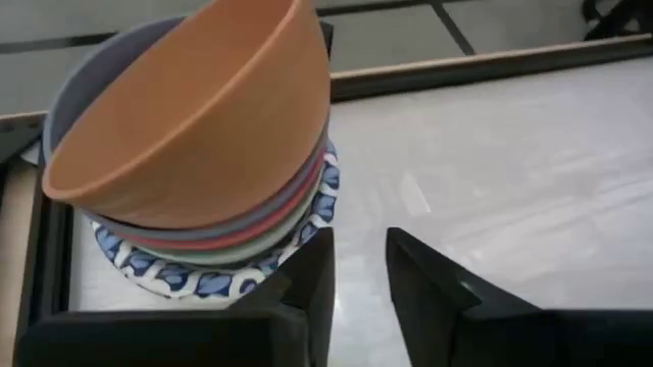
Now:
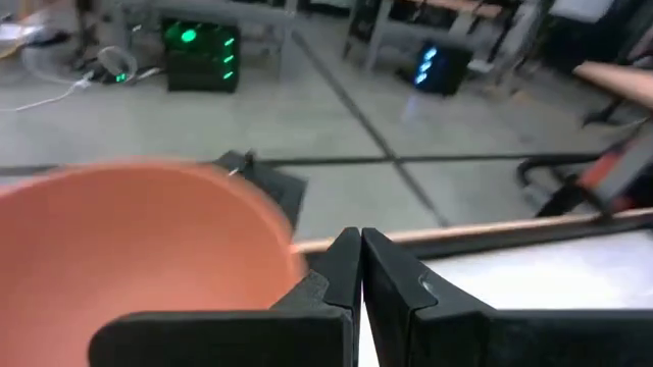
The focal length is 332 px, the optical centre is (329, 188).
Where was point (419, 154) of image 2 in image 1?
out of view
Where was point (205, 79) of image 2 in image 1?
out of view
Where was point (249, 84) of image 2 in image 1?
out of view
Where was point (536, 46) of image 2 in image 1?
out of view
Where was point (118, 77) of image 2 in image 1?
out of view
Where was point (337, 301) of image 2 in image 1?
on the gripper
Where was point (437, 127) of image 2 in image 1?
out of view
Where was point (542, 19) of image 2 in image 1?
out of view
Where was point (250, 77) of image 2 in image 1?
out of view
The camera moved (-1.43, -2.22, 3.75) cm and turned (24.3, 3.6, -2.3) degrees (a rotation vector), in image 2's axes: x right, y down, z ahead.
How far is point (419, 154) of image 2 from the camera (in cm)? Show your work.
Same point in image 1: out of view, so can't triangulate
Depth by eye ≈ 234.9 cm
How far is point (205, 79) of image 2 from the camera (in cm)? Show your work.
Same point in image 1: out of view, so can't triangulate
Depth by eye ≈ 232.1 cm
